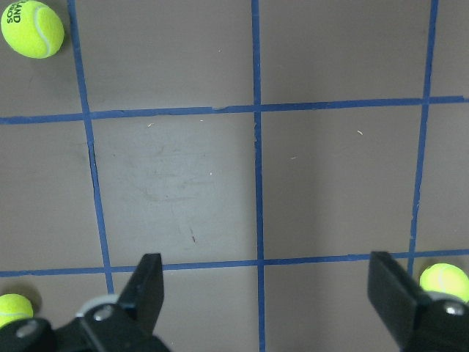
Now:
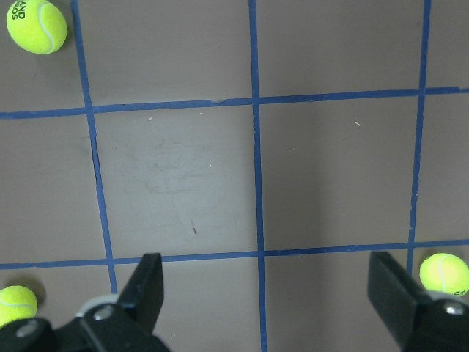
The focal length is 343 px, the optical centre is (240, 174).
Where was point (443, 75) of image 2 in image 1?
[448, 85]
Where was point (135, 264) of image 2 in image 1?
[134, 269]
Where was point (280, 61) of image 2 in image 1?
[283, 69]
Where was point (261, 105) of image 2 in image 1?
[262, 113]
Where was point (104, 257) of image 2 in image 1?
[101, 265]
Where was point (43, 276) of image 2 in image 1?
[39, 284]
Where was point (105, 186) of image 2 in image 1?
[102, 193]
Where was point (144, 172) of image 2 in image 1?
[143, 180]
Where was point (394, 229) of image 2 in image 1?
[395, 238]
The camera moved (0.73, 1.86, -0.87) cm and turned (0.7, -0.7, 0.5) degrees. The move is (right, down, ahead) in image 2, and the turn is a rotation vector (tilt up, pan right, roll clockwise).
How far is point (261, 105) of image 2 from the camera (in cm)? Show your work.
In image 1: (262, 113)
Lens distortion: small
Corrected for the turn = (262, 113) rotated by (-0.7, 0.7, -0.5) degrees = (266, 117)
Parallax in y = 117 - 105 = 12 px
Pixels from centre = 117 - 174 = -57 px
Depth = (focal length * move down - pixels from centre * move ahead) / parallax = (343 * 1.86 - (-57) * (-0.87)) / 12 = (637.98 - 49.59) / 12 = 588.39 / 12 = 49.0 cm
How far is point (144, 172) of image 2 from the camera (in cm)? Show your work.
In image 1: (143, 180)
Lens distortion: small
Corrected for the turn = (143, 180) rotated by (-0.7, 0.7, -0.5) degrees = (148, 185)
Parallax in y = 185 - 172 = 13 px
Pixels from centre = 185 - 174 = 11 px
Depth = (focal length * move down - pixels from centre * move ahead) / parallax = (343 * 1.86 - 11 * (-0.87)) / 13 = (637.98 - (-9.57)) / 13 = 647.55 / 13 = 49.8 cm
